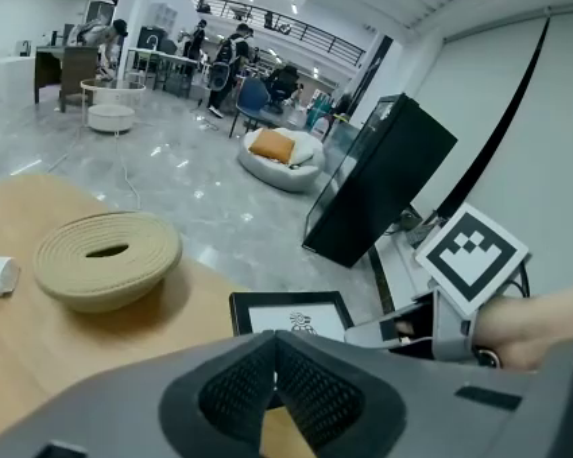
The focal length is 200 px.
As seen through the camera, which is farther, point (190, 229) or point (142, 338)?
point (190, 229)

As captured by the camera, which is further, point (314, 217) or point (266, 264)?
point (314, 217)

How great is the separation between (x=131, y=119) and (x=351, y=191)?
2.084 meters

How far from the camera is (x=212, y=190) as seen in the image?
1415mm

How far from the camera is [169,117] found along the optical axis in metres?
2.268

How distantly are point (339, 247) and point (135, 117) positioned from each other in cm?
265.8

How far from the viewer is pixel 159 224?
0.298 meters

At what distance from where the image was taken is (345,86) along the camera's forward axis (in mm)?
4663

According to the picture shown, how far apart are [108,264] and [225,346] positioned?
0.240 meters

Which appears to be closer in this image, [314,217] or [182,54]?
[314,217]

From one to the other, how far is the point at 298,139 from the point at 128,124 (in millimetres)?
1774

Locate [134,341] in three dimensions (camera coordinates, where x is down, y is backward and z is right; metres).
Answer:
(0.167, -0.229, -0.221)

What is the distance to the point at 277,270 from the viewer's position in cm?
111.1

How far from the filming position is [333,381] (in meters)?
0.067

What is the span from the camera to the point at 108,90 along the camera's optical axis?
1104 mm

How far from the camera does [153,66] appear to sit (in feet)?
10.643

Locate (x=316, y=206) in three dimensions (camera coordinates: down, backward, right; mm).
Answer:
(-163, -1483, 218)

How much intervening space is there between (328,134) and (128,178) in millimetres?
3357

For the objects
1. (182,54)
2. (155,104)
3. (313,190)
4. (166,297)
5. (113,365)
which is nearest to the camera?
(113,365)

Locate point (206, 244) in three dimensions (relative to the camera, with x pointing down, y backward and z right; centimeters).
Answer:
(8.3, -102.1, -41.9)

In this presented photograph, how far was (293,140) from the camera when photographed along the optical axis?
2.145m

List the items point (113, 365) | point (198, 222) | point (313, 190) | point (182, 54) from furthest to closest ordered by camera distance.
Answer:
point (182, 54) → point (313, 190) → point (198, 222) → point (113, 365)

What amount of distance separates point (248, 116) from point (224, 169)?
0.881 meters
